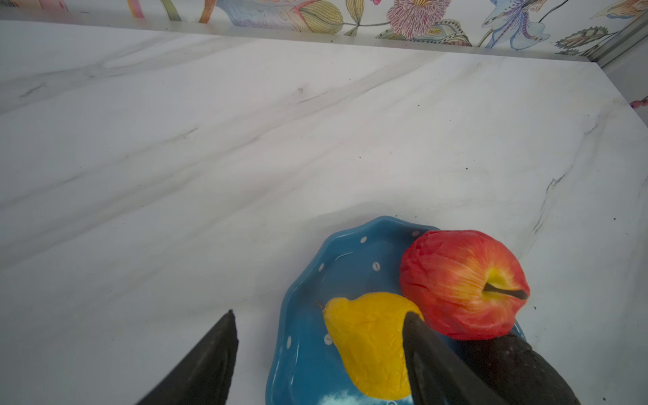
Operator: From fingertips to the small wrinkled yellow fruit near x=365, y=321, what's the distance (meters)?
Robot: 0.041
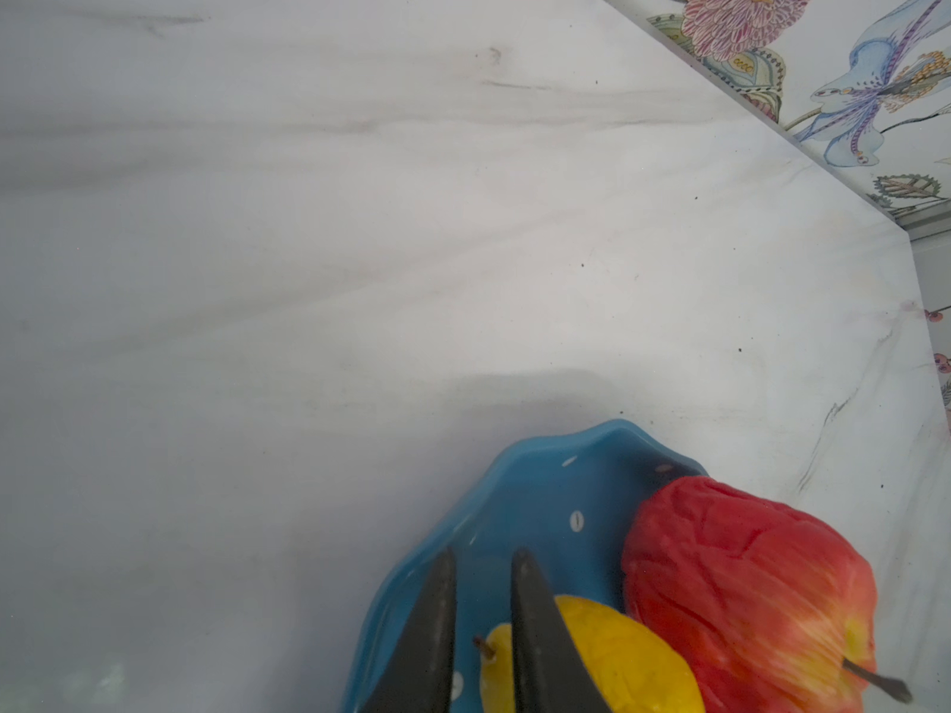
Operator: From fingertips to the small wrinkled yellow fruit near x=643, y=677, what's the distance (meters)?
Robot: 0.044
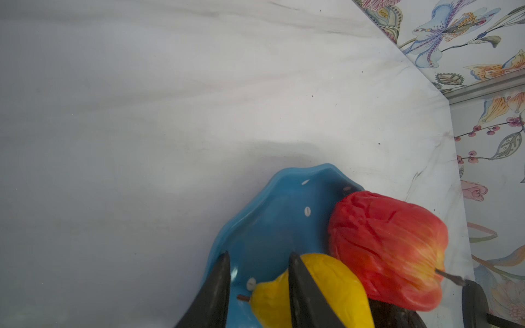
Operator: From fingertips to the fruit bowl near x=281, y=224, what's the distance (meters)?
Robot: 0.040
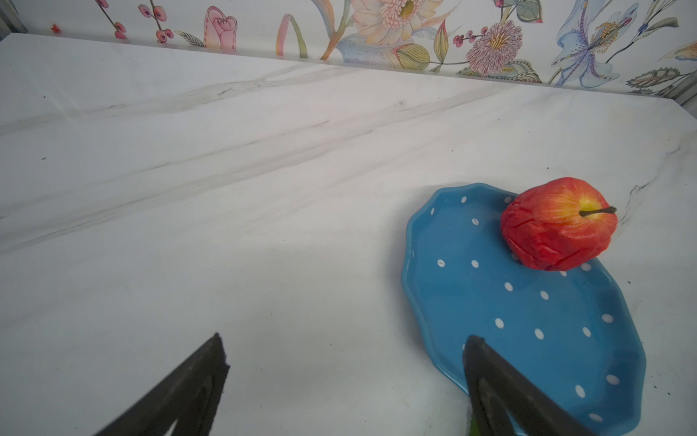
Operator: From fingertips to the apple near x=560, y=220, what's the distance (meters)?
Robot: 0.183
